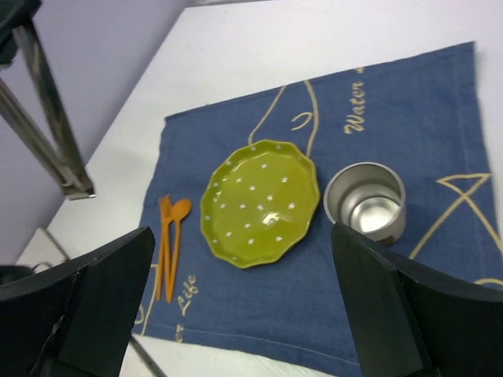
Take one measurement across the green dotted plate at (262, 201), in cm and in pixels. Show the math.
Real span ≈ 19.4 cm
Opposite edges: (211, 251), (307, 156)
Span in pixels = sqrt((307 - 211)^2 + (251 - 156)^2) = 135 px
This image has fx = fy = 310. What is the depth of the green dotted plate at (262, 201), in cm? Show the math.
Distance from the camera = focal length * real span / span in pixels = 310 * 19.4 / 135 = 44.5 cm
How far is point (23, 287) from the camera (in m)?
0.08
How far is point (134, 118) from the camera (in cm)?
75.5
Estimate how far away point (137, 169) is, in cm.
66.4
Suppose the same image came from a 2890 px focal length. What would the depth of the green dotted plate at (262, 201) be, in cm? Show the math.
Distance from the camera = focal length * real span / span in pixels = 2890 * 19.4 / 135 = 415.3 cm
